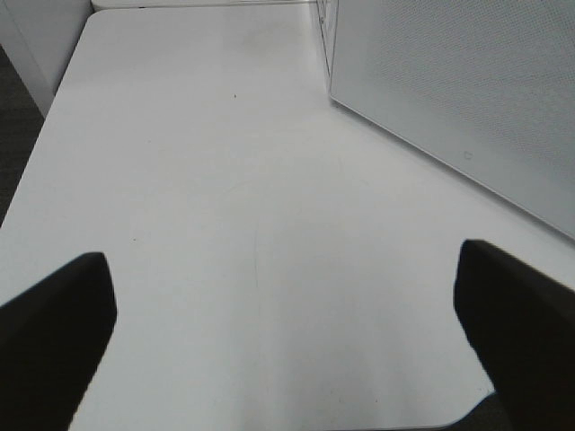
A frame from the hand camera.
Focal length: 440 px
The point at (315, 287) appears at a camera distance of thirty-nine centimetres.
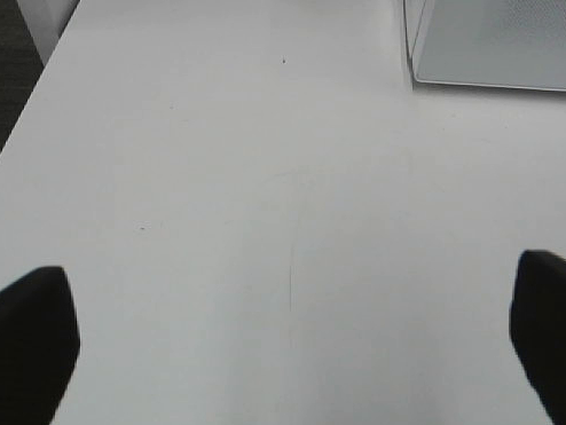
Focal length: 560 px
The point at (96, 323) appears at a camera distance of thirty-nine centimetres.
